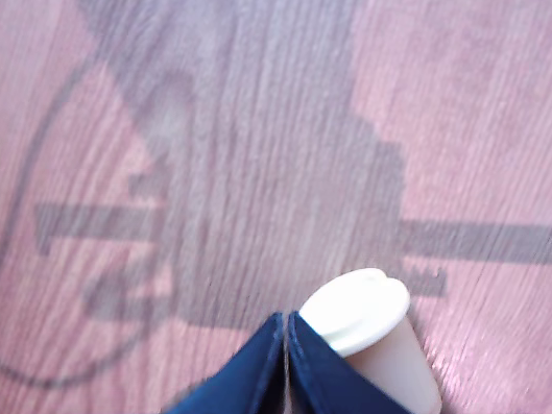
measured depth of point column 19, row 366 ... 0.185 meters
point column 524, row 83 camera depth ... 0.152 meters
measured distance point column 425, row 237 to point column 472, row 352 ... 0.041 meters
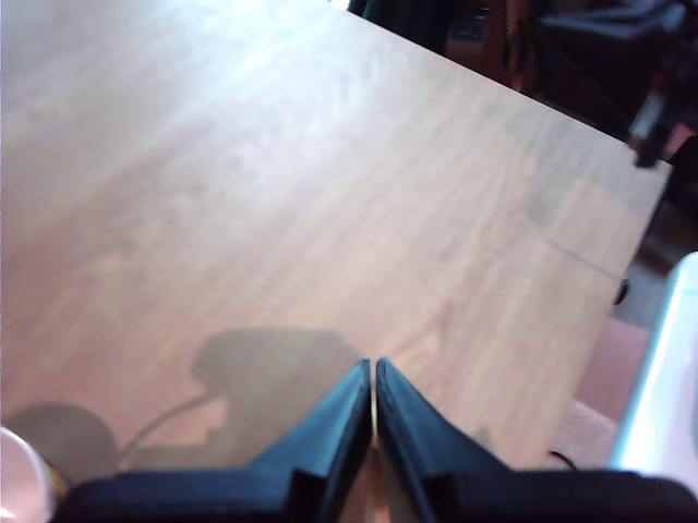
measured depth of point column 570, row 276 ... 0.353 meters
point column 642, row 204 camera depth ... 0.400 meters
measured distance point column 143, row 379 to point column 333, row 181 ... 0.192 meters
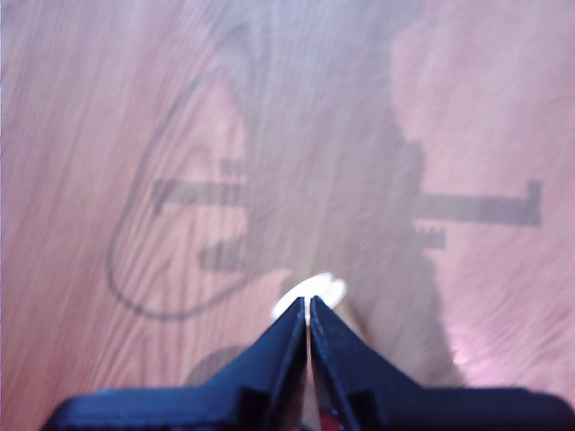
measured depth of point column 231, row 263 ... 0.218 meters
point column 334, row 373 camera depth ... 0.085 meters
measured distance point column 334, row 373 to point column 494, row 53 ... 0.168 meters
